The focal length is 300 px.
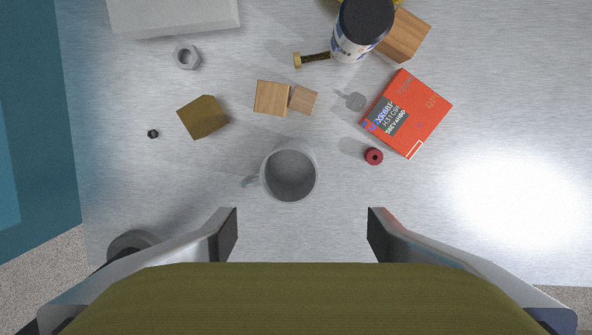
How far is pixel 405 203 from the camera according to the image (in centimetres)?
45.3

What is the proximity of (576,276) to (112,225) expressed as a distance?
740 mm

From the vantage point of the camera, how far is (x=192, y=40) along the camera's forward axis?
1.368ft

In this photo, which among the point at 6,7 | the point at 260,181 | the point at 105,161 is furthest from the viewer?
the point at 6,7

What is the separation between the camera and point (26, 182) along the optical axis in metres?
0.55

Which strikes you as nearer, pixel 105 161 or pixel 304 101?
pixel 304 101

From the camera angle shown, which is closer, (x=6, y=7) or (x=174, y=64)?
(x=174, y=64)

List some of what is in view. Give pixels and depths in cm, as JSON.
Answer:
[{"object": "gear", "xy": [375, 157], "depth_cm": 42.6}, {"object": "block", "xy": [271, 98], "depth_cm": 38.8}, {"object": "can", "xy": [360, 28], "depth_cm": 28.1}, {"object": "key", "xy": [354, 100], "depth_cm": 42.2}, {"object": "bolt", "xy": [310, 58], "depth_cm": 40.1}, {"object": "cube", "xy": [303, 100], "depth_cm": 39.6}]

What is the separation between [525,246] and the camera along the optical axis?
0.46 metres

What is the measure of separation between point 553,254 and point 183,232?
58.2 cm

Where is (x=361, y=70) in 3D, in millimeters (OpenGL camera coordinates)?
(93, 137, -416)

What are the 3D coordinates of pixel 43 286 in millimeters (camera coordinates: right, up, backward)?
(-1146, -540, -1348)

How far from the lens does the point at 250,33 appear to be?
412 millimetres

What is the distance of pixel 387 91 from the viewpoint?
39.6 cm

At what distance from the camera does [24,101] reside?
0.54 metres

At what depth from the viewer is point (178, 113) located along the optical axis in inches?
15.50

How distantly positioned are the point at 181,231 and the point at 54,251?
1.24 metres

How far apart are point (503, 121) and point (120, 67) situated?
555 millimetres
